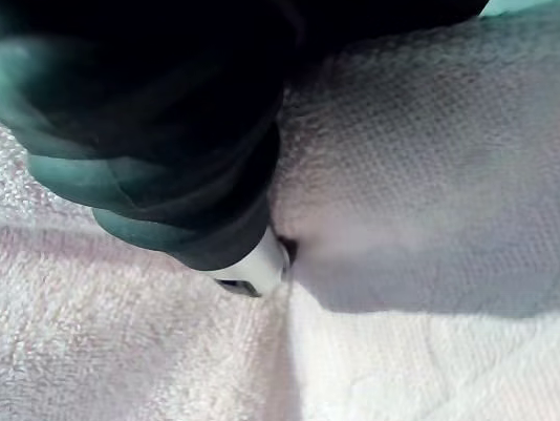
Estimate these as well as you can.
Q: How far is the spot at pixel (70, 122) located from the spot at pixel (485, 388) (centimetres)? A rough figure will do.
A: approx 13 centimeters
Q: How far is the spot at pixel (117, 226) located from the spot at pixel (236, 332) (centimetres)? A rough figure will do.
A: approx 6 centimeters
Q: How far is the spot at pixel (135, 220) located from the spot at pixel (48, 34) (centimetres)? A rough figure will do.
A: approx 4 centimeters
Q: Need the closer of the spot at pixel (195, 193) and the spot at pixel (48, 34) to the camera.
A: The spot at pixel (48, 34) is closer to the camera.
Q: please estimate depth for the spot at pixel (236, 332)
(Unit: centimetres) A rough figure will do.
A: 11 centimeters from the camera.
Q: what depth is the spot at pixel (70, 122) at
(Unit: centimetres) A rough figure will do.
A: Approximately 5 centimeters.
